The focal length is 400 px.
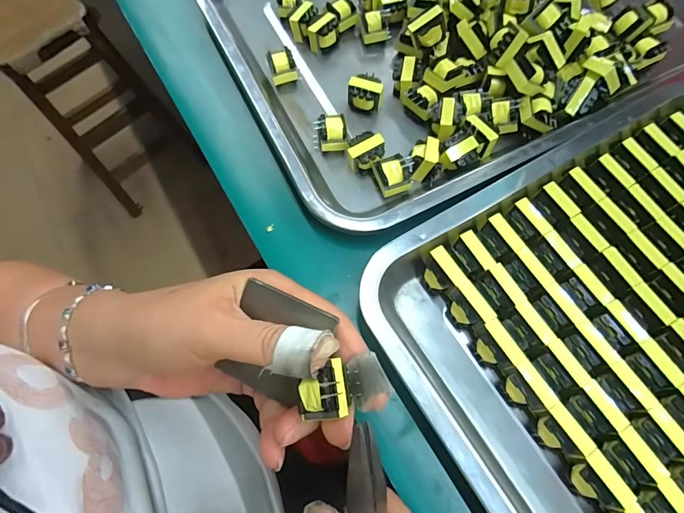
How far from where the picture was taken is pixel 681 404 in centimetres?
19.3

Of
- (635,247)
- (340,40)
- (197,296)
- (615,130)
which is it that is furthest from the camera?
(340,40)

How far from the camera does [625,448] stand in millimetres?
186

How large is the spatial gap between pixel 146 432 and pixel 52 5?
2.904ft

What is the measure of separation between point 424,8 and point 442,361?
9.57 inches

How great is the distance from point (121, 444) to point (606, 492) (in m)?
0.260

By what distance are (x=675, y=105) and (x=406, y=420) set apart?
0.876 ft

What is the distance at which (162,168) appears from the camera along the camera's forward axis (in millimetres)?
1258

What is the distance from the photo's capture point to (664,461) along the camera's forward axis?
0.601 ft

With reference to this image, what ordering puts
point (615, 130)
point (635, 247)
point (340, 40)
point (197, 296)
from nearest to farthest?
point (197, 296), point (635, 247), point (615, 130), point (340, 40)

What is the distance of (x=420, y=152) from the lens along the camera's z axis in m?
0.253

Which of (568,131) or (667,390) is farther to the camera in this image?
(568,131)

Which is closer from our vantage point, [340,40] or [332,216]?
[332,216]

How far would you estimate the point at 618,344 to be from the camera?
20.5 cm

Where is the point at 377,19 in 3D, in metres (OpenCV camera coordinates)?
(0.027, -0.183, 0.308)

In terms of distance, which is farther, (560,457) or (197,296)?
(560,457)

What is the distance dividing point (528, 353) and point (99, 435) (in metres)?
0.239

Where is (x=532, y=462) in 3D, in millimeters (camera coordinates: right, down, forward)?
(97, 105, 203)

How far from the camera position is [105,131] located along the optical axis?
1.001 m

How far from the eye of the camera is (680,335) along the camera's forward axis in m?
0.205

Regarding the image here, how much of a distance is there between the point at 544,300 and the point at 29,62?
96.4 centimetres

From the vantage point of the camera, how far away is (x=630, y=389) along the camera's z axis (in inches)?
7.72

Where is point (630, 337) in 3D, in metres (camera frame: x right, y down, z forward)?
(0.150, 0.042, 0.207)
